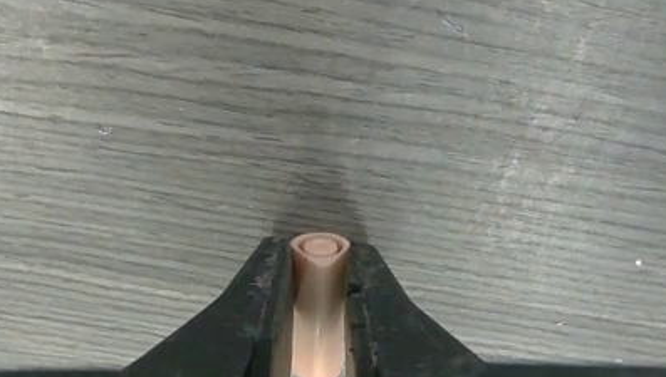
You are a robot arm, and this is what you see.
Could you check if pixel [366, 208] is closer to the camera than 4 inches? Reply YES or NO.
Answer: NO
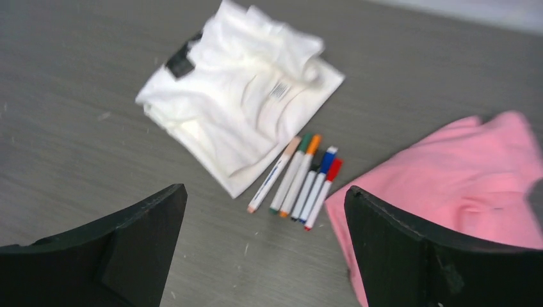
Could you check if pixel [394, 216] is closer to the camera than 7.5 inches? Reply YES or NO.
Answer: YES
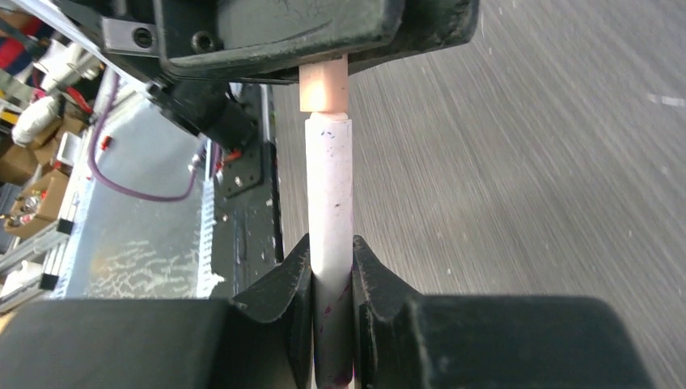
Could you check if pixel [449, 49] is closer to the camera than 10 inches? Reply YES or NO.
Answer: NO
